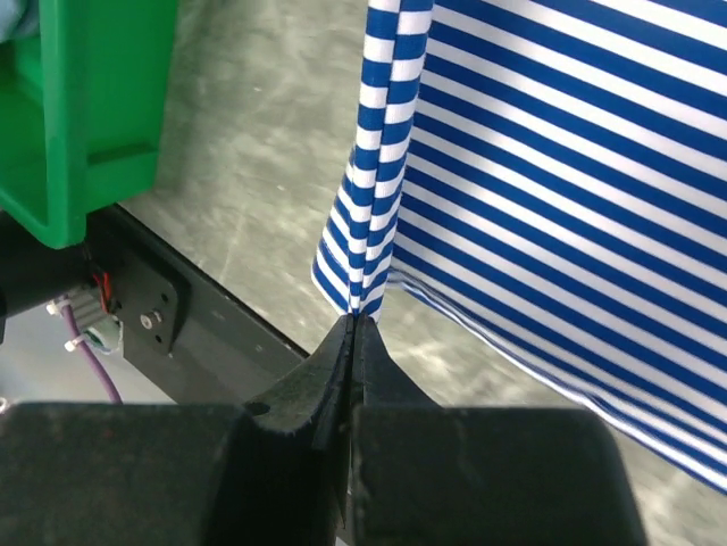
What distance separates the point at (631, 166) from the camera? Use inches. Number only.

5.4

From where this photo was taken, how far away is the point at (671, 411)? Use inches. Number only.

6.3

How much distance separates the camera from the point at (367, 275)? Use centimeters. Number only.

15.7

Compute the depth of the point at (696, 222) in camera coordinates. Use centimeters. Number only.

13.5

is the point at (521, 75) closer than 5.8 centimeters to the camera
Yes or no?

No

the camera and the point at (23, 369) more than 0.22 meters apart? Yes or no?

Yes

